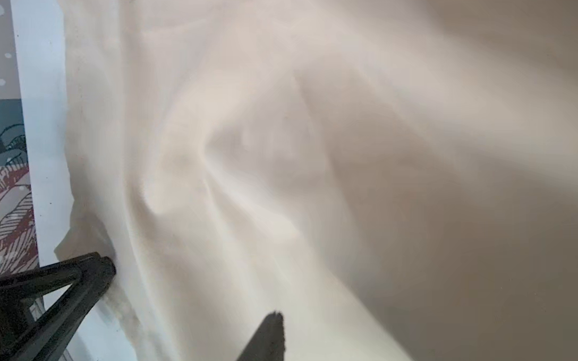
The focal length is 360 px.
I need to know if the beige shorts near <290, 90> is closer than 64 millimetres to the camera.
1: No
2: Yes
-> 1
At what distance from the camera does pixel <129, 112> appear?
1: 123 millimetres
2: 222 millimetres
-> 2
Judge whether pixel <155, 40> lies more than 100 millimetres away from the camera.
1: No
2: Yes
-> 2
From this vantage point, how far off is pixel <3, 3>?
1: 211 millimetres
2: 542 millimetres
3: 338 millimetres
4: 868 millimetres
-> 2
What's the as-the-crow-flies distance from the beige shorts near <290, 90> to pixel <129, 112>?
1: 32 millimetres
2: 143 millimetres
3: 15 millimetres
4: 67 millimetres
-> 2
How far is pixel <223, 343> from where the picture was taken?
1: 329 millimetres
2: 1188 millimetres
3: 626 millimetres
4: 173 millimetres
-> 4
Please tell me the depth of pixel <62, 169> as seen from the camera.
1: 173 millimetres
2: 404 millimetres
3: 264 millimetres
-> 2
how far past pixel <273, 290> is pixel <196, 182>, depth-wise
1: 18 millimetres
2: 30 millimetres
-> 2
